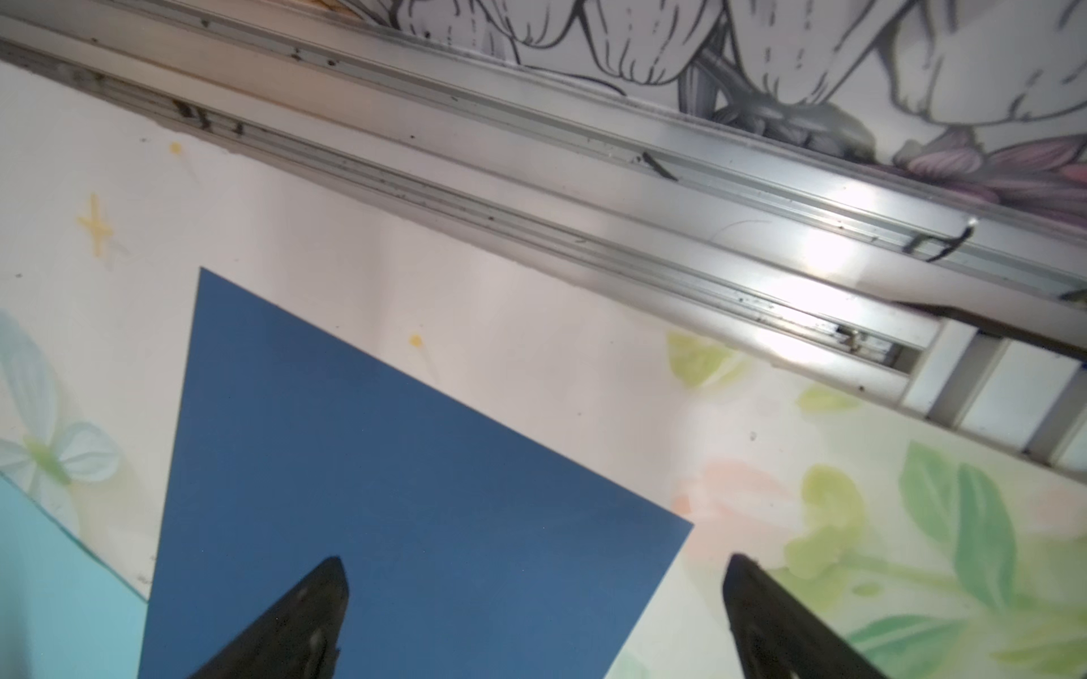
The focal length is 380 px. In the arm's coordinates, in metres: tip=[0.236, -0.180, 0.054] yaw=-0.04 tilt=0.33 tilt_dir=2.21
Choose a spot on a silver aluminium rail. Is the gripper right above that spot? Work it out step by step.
Silver aluminium rail: at (824, 259)
Where the gripper would land: (565, 466)
Gap right in the picture: about 0.092 m
Gap up in the picture: about 0.073 m
Picture right, in the arm's axes = (cos(yaw), sin(yaw)) = (cos(-0.04), sin(-0.04)) = (0.999, -0.040)
Picture up, in the arm's axes = (-sin(yaw), cos(yaw)) = (0.040, 0.999)
Move = gap right * picture right + gap up * picture up = 0.092 * (0.999, -0.040) + 0.073 * (0.040, 0.999) = (0.095, 0.069) m
Goal = tip + move = (0.236, -0.180) + (0.095, 0.069) = (0.331, -0.111) m
Length of the move = sqrt(0.095^2 + 0.069^2) = 0.117 m
Lined up (within 0.02 m)? 0.117 >= 0.02, so no
